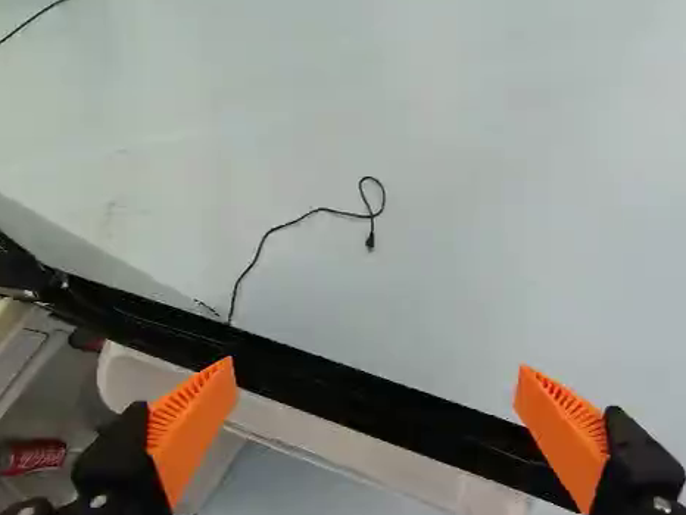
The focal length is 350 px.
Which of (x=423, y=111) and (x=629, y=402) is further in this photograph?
(x=423, y=111)

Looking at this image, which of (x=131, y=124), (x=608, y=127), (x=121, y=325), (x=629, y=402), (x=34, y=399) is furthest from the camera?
(x=131, y=124)

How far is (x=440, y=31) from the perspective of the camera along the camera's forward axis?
157.3 centimetres

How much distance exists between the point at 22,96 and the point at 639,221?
252.7 cm

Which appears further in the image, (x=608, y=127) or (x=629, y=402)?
(x=608, y=127)

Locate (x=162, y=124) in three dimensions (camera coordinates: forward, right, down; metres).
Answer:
(1.542, -0.706, -0.520)

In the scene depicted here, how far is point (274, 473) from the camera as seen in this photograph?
3.009 ft

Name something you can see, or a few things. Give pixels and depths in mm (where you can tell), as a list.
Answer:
- black cable (312,212)
- red can (24,456): 566 mm

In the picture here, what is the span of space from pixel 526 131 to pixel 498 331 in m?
0.780

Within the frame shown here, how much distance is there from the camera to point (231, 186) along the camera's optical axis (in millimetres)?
1374

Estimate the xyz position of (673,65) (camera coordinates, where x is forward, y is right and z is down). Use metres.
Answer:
(1.331, 1.312, -0.768)

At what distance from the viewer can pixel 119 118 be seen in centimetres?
158.7

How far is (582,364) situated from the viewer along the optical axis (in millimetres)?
946

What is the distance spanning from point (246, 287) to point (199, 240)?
0.258 metres

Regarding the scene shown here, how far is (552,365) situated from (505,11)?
60.16 inches

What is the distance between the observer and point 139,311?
315mm

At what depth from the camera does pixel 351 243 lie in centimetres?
121.5

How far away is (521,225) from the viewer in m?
1.156
